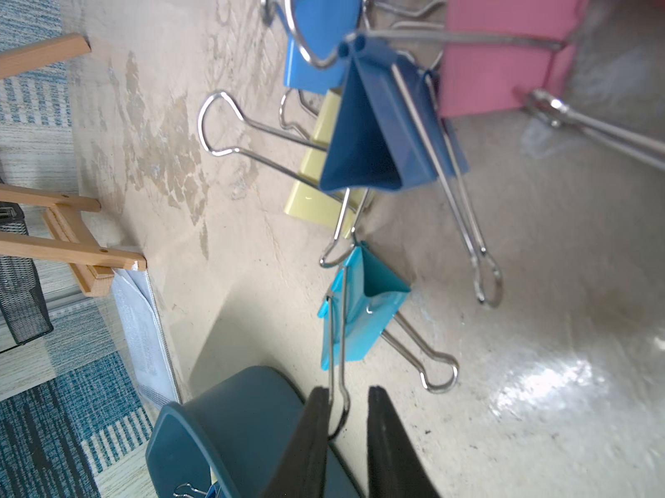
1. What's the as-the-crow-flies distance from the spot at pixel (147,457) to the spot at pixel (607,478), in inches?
14.2
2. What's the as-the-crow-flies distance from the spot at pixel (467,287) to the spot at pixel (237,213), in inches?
6.1
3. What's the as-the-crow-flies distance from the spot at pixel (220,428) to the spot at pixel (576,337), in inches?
6.8
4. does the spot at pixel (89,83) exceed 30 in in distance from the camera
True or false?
False
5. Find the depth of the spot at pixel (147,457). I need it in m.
0.290
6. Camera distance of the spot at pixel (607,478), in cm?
9.0
